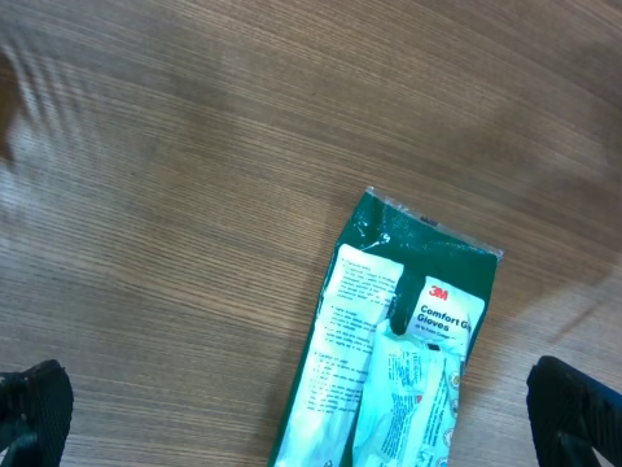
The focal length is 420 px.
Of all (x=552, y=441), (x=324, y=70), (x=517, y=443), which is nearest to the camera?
(x=552, y=441)

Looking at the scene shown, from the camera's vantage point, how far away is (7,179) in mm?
257

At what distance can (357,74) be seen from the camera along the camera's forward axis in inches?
12.84

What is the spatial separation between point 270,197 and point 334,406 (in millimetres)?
152

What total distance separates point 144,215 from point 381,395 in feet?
0.650

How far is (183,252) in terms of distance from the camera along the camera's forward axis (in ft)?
0.927

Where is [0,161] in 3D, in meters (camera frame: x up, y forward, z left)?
(0.044, 0.256, 0.191)

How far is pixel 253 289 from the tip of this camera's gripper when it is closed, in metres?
0.203

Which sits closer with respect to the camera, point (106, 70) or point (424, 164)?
point (106, 70)

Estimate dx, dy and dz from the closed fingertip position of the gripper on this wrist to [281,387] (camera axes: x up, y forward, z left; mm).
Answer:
(-74, 200, 19)

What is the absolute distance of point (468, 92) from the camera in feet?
1.160

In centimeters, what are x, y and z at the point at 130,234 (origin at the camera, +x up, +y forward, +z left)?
(0.0, 27.4, 11.8)

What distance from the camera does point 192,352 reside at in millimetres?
280

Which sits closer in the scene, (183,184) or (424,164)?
(183,184)

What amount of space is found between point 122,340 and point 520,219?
0.325m

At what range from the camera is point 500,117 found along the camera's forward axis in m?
0.361

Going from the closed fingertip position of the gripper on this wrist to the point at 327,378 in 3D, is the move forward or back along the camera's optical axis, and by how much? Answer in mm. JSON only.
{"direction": "forward", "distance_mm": 191}

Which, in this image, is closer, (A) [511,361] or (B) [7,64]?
(B) [7,64]

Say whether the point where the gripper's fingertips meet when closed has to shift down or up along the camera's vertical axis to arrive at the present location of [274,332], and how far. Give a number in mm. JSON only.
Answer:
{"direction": "down", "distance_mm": 36}

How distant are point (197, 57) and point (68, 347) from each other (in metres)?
0.209

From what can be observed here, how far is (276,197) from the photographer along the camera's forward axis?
0.992ft

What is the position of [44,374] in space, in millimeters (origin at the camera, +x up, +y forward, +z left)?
(-28, 82, 53)

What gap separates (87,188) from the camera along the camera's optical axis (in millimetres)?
269

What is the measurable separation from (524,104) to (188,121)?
286mm

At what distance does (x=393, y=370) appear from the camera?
276 millimetres

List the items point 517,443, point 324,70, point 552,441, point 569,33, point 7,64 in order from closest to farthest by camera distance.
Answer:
point 552,441 → point 7,64 → point 324,70 → point 517,443 → point 569,33

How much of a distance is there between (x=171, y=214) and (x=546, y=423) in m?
0.248
